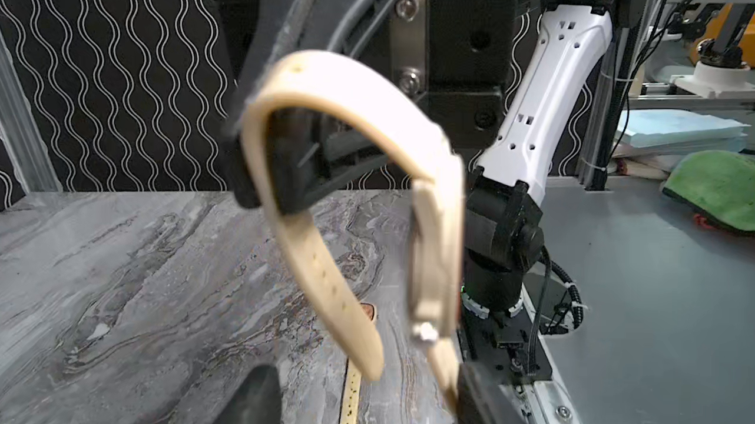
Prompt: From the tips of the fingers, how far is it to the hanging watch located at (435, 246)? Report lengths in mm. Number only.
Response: 55

